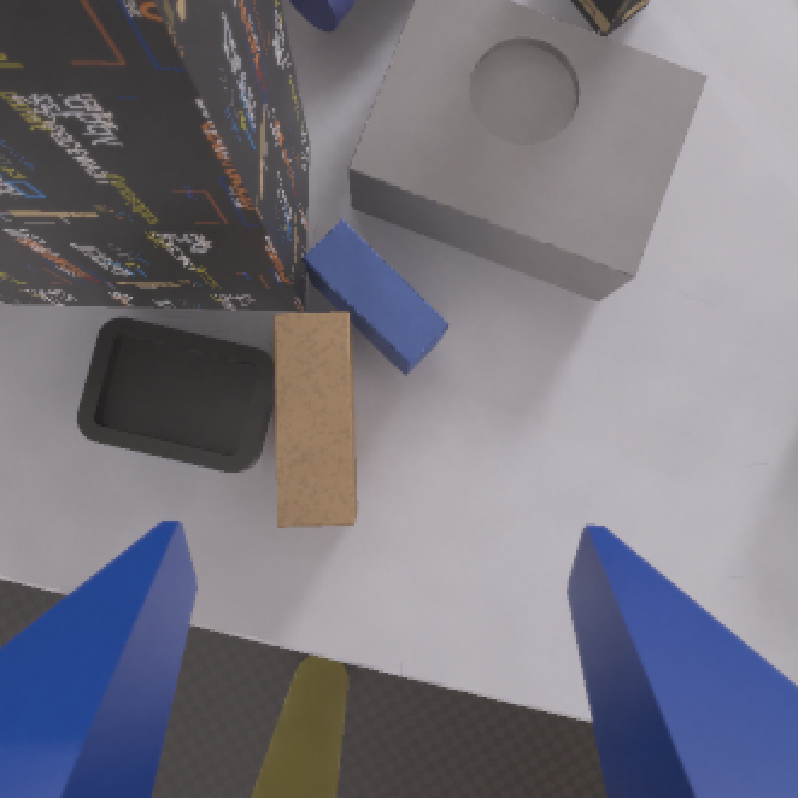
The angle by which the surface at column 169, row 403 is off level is 0 deg.
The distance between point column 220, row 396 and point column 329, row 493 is 8 cm.
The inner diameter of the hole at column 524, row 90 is 4 cm.
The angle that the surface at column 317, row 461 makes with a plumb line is 90 deg.
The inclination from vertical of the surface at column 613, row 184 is 90 deg.
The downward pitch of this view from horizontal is 85 deg.
